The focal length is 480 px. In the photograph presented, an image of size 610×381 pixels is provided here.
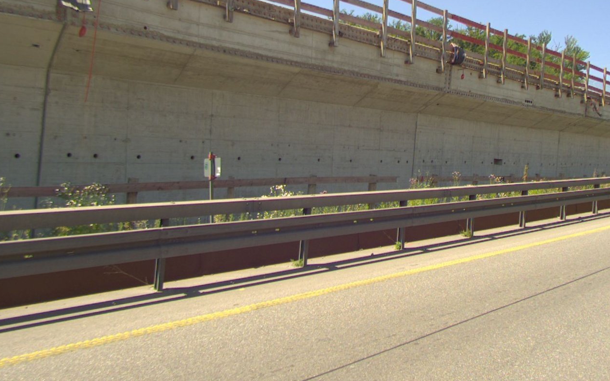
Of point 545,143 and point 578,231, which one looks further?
point 545,143

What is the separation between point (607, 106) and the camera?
21.1 meters

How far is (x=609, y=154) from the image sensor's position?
2440 cm

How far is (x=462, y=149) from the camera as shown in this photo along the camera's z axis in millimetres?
16029

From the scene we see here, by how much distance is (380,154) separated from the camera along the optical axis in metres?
13.6

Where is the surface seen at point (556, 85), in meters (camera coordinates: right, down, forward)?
(9.69, -3.87, 17.78)

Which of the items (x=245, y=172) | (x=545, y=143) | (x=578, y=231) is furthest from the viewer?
(x=545, y=143)

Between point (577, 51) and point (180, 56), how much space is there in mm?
16330

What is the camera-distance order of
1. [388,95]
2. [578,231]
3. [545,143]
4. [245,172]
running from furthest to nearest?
[545,143], [388,95], [245,172], [578,231]

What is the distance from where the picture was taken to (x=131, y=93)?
9295 millimetres

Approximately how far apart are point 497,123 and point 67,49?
1441 cm

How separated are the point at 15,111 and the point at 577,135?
22153 mm

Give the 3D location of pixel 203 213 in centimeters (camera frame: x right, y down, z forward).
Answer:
(-116, 25, 563)

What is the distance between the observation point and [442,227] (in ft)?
32.1

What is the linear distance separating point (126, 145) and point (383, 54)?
6.34m

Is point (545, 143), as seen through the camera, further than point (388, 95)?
Yes

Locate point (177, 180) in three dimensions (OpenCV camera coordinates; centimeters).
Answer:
(-219, -18, 844)

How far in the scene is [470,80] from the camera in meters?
14.3

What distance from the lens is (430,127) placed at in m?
14.9

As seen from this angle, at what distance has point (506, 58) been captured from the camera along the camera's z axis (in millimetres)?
15069

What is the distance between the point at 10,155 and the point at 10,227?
4420mm

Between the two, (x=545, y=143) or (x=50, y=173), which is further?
(x=545, y=143)

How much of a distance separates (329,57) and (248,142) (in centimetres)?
265
